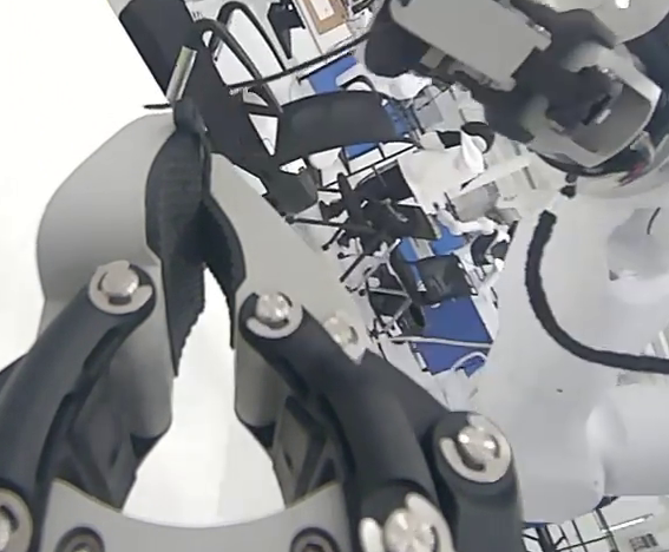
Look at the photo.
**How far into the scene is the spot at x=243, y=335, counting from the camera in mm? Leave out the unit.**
90

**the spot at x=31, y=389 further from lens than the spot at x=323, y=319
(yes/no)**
no

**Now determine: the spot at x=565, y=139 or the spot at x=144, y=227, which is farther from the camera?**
spot at x=565, y=139

